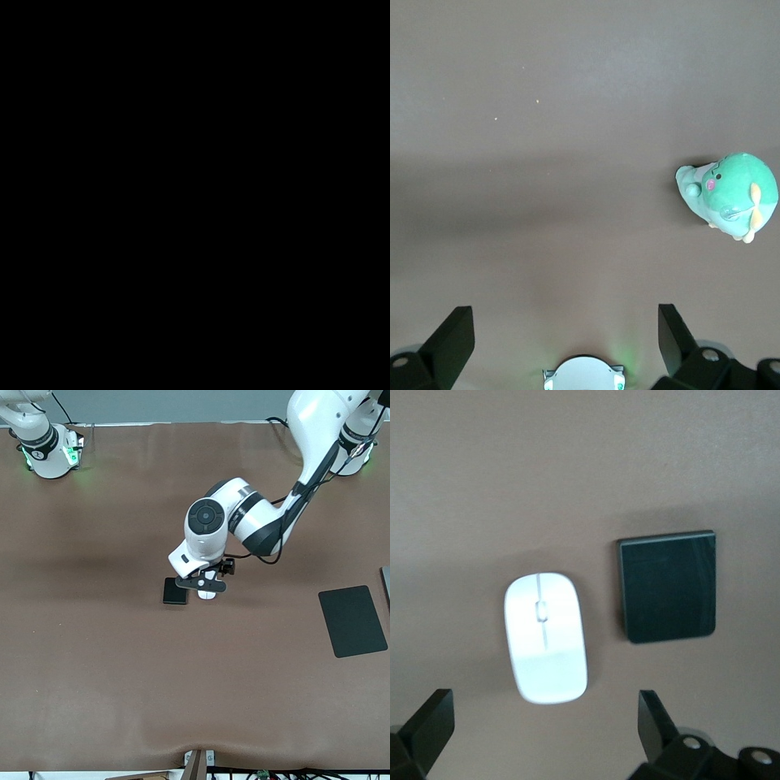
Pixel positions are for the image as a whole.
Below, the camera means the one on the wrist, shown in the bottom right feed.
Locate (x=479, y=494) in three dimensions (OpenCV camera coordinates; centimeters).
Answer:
(-8.0, -6.8, 23.3)

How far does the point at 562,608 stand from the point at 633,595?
0.182ft

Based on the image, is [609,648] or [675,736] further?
[609,648]

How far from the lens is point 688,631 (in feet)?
0.830

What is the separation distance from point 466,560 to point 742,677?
252 millimetres

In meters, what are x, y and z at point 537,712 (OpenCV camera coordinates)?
(-0.042, 0.113, 0.275)

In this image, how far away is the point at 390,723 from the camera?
270 mm

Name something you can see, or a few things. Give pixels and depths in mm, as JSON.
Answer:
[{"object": "small black phone", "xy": [669, 588], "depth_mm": 245}, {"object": "white oval mouse", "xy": [545, 647], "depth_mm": 239}]

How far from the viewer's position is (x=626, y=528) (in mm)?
245

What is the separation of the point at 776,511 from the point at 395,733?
0.279 m

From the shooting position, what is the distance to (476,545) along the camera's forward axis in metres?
0.241

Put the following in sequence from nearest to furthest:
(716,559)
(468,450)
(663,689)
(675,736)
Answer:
(675,736), (468,450), (716,559), (663,689)

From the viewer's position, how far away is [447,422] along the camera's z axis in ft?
0.726

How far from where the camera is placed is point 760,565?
257 millimetres

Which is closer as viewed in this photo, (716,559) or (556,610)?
(556,610)

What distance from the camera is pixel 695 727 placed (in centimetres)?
28.6

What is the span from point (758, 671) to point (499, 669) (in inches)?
8.76

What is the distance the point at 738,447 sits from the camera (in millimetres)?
237
